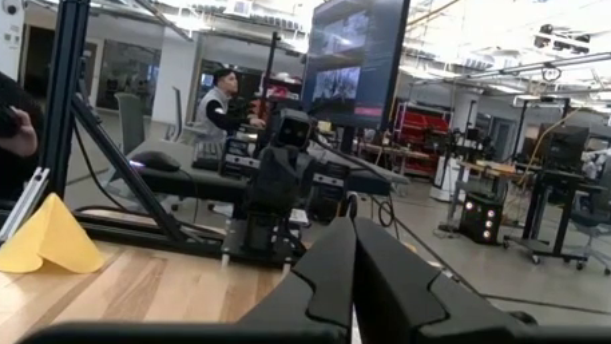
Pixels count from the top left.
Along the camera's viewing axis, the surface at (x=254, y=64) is 212.0 in out.
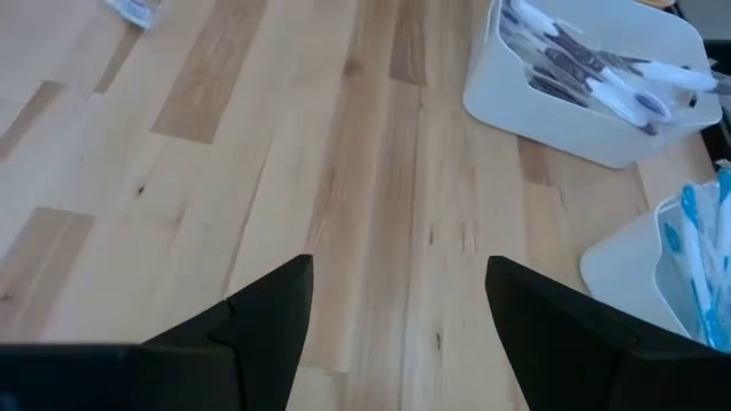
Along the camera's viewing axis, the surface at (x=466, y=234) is 11.7 in out.
